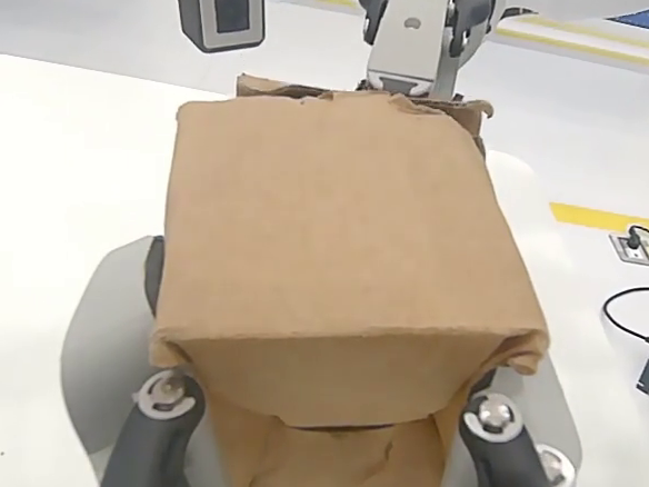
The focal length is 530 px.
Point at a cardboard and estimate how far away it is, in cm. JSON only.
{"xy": [347, 276], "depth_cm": 10.0}
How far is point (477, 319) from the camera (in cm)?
9.5
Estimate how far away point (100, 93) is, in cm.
50.9
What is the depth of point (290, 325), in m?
0.093
